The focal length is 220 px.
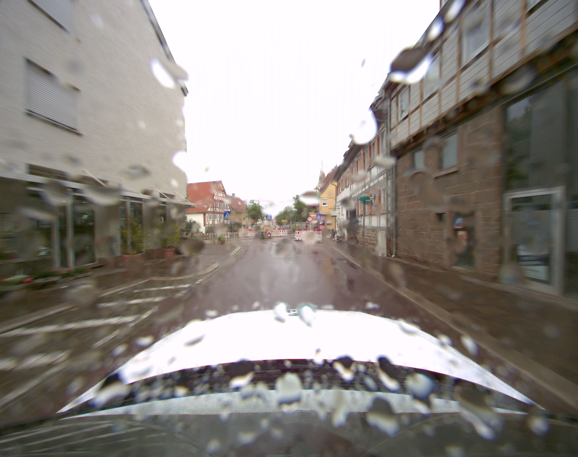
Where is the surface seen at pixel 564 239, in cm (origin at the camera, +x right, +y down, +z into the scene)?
(517, 23, 411)

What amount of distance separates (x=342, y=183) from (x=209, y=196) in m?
32.4

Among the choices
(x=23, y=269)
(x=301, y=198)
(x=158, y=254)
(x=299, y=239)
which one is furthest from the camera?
(x=301, y=198)

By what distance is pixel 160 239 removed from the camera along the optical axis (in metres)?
10.3

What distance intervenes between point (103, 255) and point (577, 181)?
40.8 feet

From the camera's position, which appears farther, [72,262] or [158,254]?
[158,254]

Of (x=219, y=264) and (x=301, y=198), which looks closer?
(x=219, y=264)

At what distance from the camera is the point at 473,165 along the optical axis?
5.85 meters

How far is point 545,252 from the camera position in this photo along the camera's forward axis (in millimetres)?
4419

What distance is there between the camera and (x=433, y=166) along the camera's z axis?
293 inches

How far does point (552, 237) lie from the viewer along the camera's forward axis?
169 inches

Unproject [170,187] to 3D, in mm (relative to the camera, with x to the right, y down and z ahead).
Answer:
(-6376, -2018, 11216)

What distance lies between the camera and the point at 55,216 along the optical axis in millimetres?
6324

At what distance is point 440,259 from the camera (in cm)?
714

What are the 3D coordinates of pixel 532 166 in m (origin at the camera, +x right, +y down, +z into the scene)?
(10.07, -2.53, 9.08)

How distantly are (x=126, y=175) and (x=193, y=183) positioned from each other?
4414cm

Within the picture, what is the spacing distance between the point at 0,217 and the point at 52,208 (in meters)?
1.55

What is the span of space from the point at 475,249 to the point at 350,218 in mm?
14424

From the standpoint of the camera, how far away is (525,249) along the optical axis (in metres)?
4.81

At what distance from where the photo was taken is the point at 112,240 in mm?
7787

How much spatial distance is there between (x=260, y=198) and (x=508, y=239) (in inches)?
977

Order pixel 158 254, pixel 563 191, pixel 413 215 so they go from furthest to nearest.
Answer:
pixel 158 254 → pixel 413 215 → pixel 563 191

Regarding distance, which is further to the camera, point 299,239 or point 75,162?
point 299,239
